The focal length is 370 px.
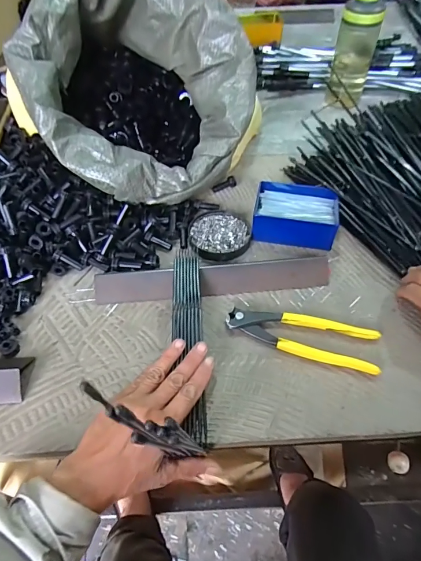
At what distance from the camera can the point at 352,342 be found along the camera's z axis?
0.40 meters

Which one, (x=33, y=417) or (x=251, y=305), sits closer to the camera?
(x=33, y=417)

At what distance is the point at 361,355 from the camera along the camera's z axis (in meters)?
0.39

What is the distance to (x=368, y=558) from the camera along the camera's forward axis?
45.7cm

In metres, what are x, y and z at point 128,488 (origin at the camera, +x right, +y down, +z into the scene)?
(-0.069, 0.173, 0.305)

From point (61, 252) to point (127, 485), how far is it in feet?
0.95

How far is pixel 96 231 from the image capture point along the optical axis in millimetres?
479

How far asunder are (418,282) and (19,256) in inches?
18.32

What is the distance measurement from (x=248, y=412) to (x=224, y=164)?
0.34 m

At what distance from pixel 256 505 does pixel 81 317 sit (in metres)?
0.72

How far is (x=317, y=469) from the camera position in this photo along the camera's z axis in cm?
94.5

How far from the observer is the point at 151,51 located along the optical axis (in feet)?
1.82

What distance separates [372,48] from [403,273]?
495 millimetres

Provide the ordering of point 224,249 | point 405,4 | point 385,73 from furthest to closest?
1. point 405,4
2. point 385,73
3. point 224,249

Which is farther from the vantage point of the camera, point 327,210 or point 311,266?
point 327,210

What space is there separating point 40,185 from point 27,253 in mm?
93

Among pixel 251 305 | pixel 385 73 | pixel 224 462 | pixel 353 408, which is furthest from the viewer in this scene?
pixel 224 462

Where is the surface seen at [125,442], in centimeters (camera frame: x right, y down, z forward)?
(-7.2, 13.7, 31.1)

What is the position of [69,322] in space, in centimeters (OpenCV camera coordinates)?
(-16.5, 4.9, 42.9)

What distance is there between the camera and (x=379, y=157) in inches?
19.58

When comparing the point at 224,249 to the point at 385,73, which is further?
the point at 385,73

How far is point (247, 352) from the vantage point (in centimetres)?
39.9

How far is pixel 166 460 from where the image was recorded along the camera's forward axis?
32.7 cm
